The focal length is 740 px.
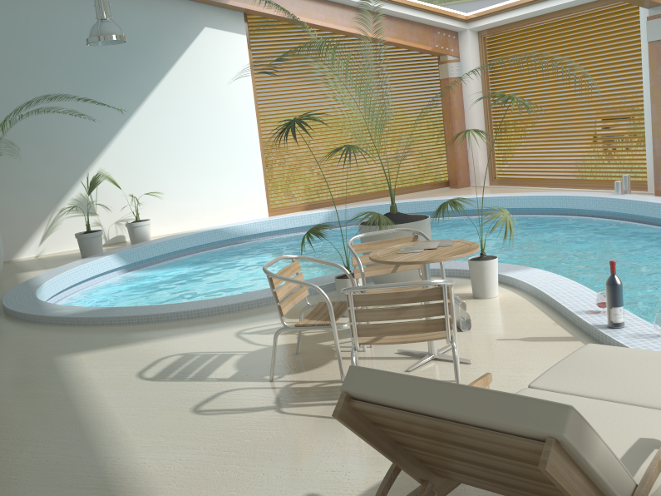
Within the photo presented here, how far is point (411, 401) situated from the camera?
6.61 feet

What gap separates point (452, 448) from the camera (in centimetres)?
210

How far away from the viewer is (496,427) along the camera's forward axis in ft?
6.05

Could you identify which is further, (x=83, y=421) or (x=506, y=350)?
(x=506, y=350)

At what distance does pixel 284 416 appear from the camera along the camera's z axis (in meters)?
4.13

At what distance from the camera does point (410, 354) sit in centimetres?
496

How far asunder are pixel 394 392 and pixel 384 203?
11.1 metres

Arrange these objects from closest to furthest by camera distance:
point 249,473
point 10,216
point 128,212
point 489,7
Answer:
1. point 249,473
2. point 10,216
3. point 128,212
4. point 489,7

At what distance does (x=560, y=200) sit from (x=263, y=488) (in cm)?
927

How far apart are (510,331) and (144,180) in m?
8.56

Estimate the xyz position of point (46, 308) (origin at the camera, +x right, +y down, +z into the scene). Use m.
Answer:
(-2.84, 0.60, 7.34)

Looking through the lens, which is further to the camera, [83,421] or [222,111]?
[222,111]

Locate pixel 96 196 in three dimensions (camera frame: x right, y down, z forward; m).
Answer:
(-3.85, -0.84, 12.05)

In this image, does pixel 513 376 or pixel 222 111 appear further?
pixel 222 111

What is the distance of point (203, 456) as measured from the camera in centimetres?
373

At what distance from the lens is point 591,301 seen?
546cm

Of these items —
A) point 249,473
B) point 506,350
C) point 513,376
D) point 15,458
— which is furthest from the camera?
point 506,350

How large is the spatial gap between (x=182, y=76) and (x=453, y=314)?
941 cm

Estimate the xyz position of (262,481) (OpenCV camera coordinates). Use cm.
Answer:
(-31, 107, 340)

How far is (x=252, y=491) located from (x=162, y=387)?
1.71 metres

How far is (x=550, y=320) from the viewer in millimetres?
5375

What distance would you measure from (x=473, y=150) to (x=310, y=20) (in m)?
4.16

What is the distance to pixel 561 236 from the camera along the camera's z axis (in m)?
9.93
